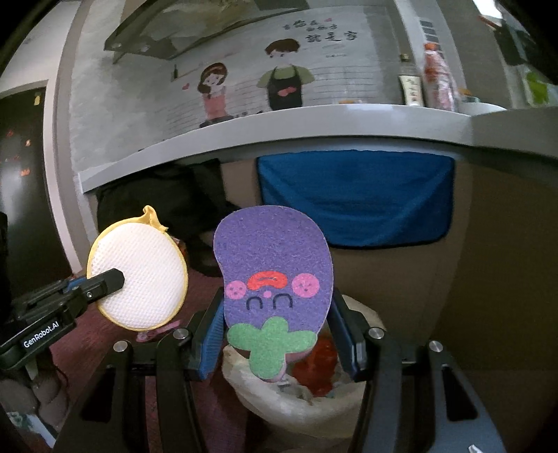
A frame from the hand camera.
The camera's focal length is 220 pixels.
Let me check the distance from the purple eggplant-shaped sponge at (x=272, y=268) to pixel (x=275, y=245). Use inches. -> 0.5 inches
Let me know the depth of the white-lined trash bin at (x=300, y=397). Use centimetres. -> 19.8 centimetres
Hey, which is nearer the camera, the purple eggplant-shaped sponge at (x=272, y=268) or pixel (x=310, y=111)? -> The purple eggplant-shaped sponge at (x=272, y=268)
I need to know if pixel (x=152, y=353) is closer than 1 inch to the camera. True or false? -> False
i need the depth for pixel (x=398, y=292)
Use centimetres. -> 38.1 centimetres
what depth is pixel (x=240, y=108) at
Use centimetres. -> 88.3 centimetres
